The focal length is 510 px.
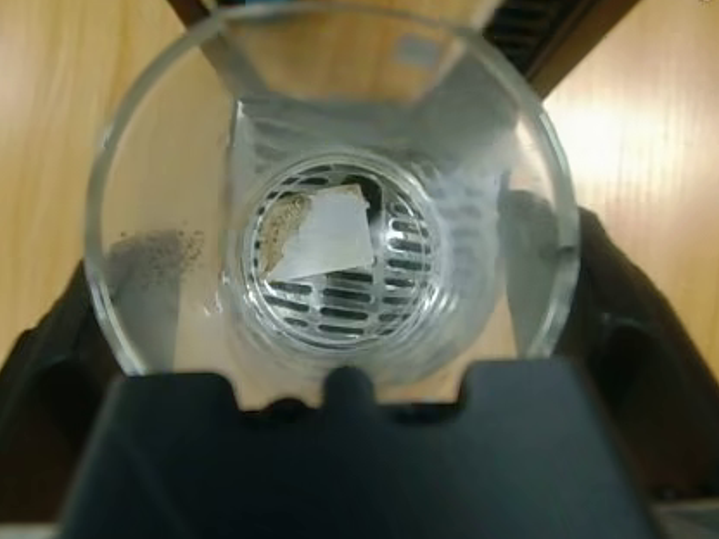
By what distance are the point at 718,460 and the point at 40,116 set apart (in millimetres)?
221

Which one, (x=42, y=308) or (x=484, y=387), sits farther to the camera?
(x=42, y=308)

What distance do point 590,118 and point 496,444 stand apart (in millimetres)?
170

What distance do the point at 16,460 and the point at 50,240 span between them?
0.139m

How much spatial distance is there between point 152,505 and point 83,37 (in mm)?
198

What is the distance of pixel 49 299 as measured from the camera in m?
0.185

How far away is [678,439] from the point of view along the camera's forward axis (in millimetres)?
75

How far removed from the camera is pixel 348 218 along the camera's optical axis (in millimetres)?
149

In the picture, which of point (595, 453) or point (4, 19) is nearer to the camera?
point (595, 453)

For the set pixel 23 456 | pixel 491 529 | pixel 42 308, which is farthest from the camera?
pixel 42 308

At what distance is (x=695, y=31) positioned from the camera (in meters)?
0.189

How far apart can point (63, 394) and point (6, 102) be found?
6.35 inches

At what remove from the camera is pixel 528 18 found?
0.090m

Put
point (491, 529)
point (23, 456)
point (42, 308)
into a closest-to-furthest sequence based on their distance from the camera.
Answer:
1. point (491, 529)
2. point (23, 456)
3. point (42, 308)

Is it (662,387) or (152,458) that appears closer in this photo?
(152,458)

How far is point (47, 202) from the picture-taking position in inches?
7.33

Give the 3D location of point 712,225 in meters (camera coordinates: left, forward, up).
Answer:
(-0.125, 0.186, 0.016)

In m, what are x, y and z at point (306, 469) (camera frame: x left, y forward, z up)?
(0.005, 0.049, -0.019)

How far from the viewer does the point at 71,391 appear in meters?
0.081

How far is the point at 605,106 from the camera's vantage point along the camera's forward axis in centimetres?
18.8

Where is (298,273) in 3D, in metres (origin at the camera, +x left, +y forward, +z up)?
(0.018, 0.149, -0.001)

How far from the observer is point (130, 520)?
4.6cm
